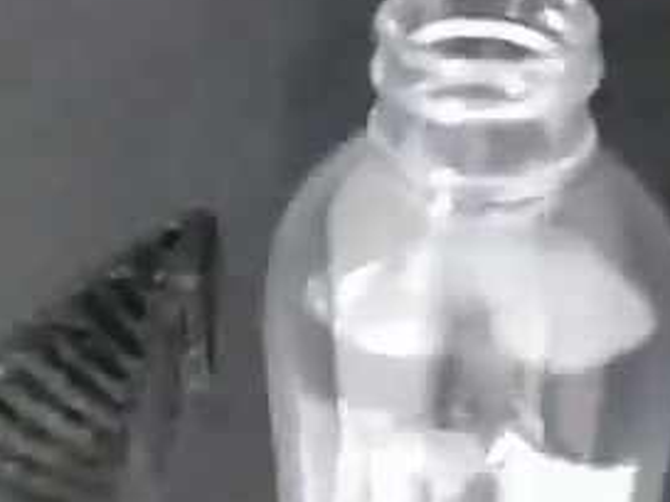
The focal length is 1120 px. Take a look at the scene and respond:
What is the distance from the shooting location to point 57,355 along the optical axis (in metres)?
0.11

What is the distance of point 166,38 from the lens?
122 millimetres

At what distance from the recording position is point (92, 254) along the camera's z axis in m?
0.14

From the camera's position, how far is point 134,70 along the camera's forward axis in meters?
0.12

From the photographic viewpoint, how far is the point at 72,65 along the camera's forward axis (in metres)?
0.13

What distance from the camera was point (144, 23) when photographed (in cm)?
12.1

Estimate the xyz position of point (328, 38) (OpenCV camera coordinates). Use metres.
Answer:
(-0.001, -0.023, 0.119)

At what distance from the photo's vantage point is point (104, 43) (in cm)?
12.3

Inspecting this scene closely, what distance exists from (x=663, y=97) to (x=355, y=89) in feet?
0.11

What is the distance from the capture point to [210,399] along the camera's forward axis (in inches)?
6.19

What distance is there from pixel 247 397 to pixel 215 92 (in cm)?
4.8

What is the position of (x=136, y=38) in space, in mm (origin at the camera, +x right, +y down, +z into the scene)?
(-22, -24, 122)

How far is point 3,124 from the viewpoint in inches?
5.21

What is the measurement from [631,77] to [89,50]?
0.06 m

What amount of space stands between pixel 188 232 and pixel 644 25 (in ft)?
0.18

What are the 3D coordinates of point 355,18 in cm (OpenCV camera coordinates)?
(0.2, -2.5, 11.7)
